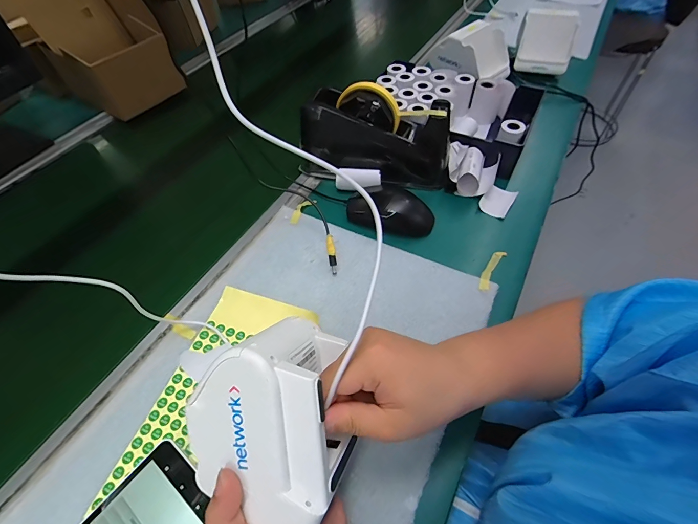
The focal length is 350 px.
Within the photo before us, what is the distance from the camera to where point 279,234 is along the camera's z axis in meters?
0.45

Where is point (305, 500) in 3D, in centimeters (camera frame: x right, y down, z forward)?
(-2.5, 13.8, 20.2)

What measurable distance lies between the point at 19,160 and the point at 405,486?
842 mm

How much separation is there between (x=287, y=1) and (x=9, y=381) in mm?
1179

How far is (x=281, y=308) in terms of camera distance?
378 mm

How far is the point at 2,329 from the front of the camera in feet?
1.96

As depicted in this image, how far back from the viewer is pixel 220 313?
38.4 centimetres

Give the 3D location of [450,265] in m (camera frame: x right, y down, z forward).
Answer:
(0.121, 0.005, 0.414)

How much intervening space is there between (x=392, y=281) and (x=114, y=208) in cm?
68.9

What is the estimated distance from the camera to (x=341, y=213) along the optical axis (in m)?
0.47

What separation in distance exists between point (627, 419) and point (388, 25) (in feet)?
5.37

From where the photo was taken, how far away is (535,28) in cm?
62.5

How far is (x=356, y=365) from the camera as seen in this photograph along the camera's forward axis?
21.2cm

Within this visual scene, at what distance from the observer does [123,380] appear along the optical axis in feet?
1.15

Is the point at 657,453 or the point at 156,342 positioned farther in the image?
the point at 156,342

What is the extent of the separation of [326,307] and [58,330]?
23.21 inches

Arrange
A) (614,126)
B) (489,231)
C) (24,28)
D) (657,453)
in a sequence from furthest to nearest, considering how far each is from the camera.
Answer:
(614,126)
(24,28)
(489,231)
(657,453)

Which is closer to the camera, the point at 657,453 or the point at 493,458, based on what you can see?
the point at 657,453

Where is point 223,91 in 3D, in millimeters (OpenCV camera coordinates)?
(-78, -107, 217)

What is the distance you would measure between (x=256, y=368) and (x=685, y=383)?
23.8 cm

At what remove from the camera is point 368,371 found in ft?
0.69

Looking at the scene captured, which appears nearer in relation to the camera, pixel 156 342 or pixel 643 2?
pixel 156 342

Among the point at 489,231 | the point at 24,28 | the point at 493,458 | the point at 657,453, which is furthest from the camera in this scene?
the point at 24,28
